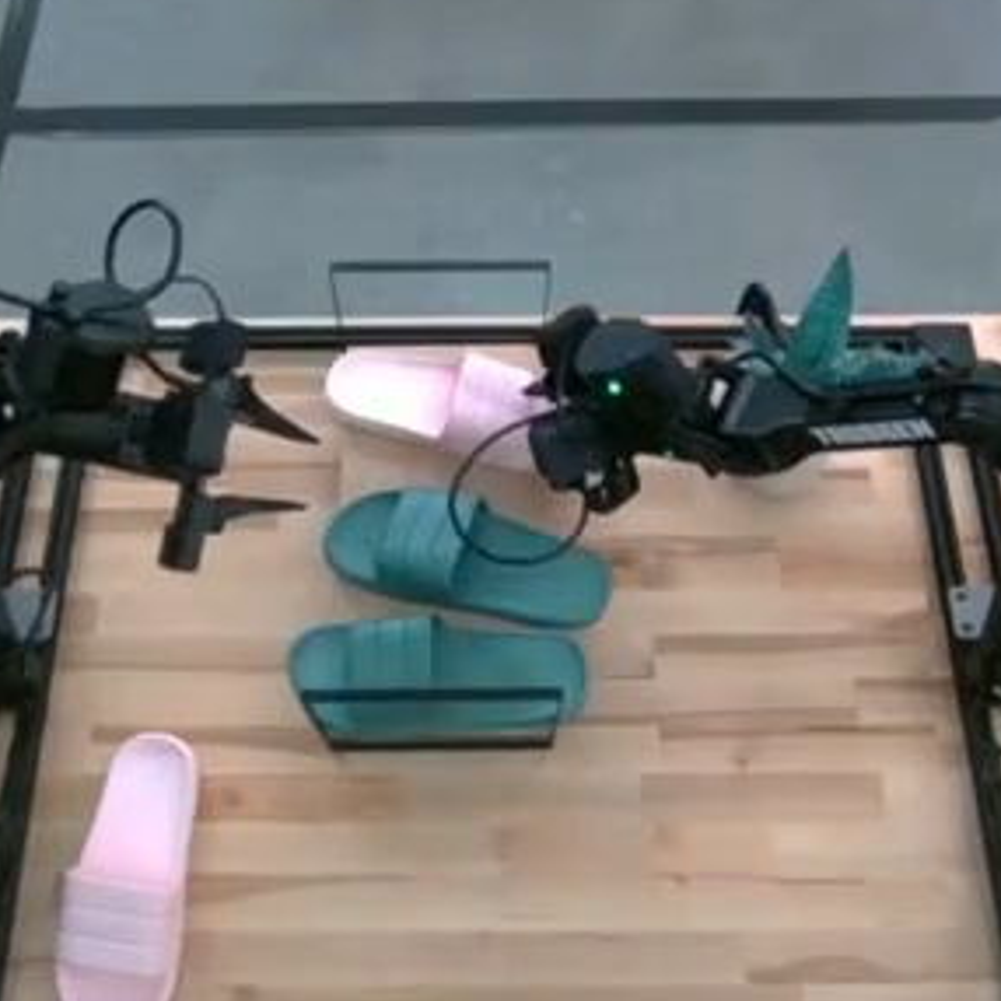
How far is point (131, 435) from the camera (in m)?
0.777
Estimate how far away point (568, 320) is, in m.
0.950
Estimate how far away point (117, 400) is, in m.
0.779
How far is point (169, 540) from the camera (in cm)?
79.2
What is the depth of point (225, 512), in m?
0.806
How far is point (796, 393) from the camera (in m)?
0.829
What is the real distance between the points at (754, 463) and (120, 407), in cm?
46.8
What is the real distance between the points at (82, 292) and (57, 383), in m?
0.061
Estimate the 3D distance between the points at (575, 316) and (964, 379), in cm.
33.3
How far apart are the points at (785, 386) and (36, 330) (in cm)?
52.7
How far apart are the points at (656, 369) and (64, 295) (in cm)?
42.6
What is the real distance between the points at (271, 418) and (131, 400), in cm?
10.5
